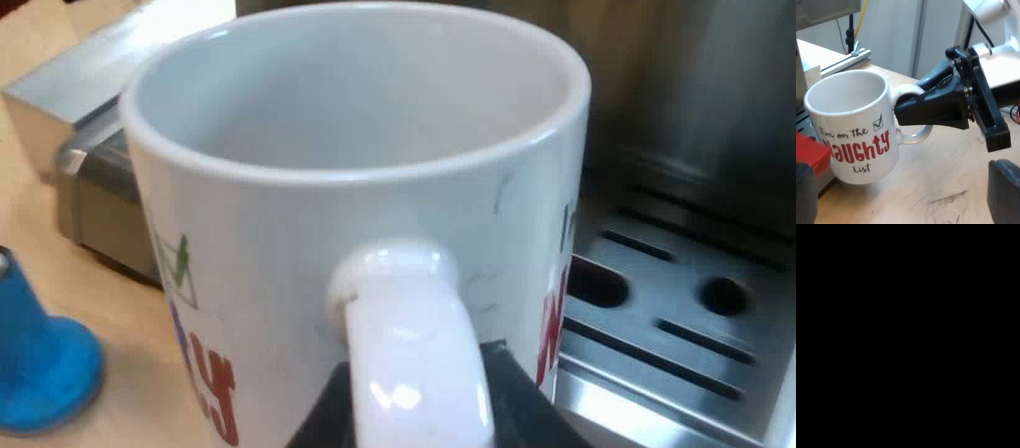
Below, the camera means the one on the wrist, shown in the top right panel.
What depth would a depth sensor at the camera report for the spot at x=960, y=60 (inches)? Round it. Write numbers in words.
eleven inches
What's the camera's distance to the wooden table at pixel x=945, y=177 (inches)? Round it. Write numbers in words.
eighteen inches
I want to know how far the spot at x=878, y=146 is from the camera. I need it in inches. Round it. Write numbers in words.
eleven inches
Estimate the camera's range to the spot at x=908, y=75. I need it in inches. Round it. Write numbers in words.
sixty inches
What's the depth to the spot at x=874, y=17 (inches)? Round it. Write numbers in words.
fifty-seven inches
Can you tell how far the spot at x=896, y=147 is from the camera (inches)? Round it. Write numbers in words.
twelve inches
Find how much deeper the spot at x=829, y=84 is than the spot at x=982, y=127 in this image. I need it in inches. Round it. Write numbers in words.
two inches
